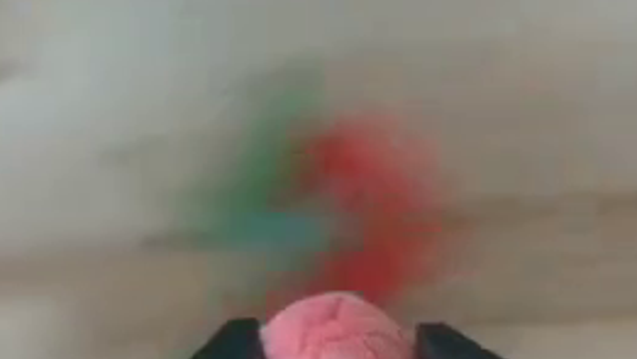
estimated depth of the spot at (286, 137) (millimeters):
145
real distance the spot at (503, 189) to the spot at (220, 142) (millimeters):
52
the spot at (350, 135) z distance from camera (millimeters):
143
